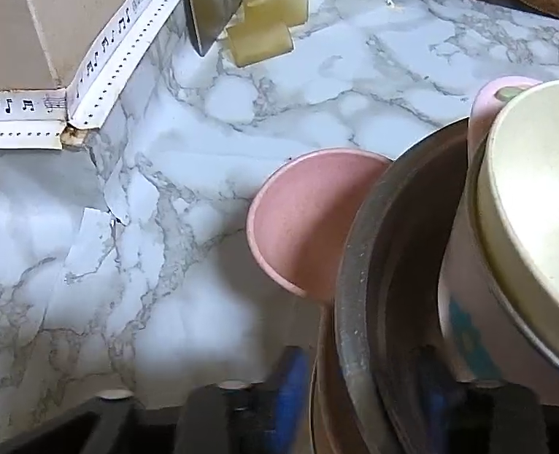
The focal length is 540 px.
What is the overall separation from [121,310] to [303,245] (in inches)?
3.97

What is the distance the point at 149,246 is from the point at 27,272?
71 millimetres

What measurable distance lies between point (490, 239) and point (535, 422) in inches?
2.13

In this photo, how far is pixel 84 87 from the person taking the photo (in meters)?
0.264

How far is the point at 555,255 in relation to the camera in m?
0.161

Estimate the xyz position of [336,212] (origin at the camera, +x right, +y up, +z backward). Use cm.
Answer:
(2.4, 0.6, -22.8)

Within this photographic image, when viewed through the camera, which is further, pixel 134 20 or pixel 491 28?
pixel 491 28

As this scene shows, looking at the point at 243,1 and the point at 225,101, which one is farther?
the point at 243,1

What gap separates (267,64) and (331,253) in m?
0.197

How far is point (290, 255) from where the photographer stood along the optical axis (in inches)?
8.43

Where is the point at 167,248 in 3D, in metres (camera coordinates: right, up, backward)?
(-0.058, -0.011, -0.279)

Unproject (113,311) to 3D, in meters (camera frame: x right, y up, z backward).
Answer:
(-0.082, -0.041, -0.257)

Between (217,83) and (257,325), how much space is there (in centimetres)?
18.2

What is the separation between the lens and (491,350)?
127mm

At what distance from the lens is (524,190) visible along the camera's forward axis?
15.8 cm

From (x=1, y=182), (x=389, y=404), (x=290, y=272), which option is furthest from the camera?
(x=1, y=182)

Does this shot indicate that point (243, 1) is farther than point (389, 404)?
Yes

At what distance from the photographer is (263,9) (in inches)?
14.92

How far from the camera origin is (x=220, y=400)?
0.093m

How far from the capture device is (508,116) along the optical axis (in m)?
0.139

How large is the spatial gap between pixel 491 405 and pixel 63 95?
0.238m

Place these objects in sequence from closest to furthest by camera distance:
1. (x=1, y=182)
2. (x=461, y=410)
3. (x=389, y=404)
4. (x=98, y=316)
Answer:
(x=461, y=410) → (x=389, y=404) → (x=98, y=316) → (x=1, y=182)

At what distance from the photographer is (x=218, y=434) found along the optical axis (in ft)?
0.265
